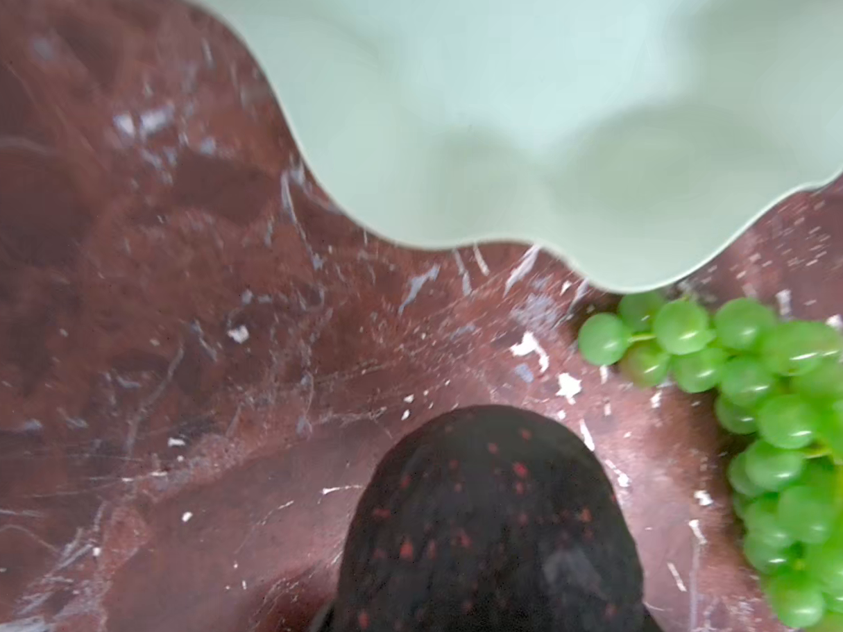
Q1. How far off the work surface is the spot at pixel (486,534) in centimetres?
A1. Its height is 11.6 cm.

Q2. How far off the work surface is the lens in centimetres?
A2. The camera is at 18.3 cm.

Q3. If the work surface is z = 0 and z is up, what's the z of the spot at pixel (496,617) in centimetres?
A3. It's 12.0 cm up.

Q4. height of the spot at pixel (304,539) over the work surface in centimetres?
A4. Its height is 0.0 cm.

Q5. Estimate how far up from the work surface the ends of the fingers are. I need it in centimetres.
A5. I'd estimate 9.5 cm.

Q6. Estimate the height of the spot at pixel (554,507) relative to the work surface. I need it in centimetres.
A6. Its height is 11.6 cm.

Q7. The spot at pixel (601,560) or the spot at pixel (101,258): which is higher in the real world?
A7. The spot at pixel (601,560) is higher.

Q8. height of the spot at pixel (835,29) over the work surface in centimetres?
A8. It's 5.4 cm up.

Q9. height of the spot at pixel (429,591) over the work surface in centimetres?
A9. It's 11.7 cm up.

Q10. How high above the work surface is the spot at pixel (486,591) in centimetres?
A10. Its height is 11.9 cm.

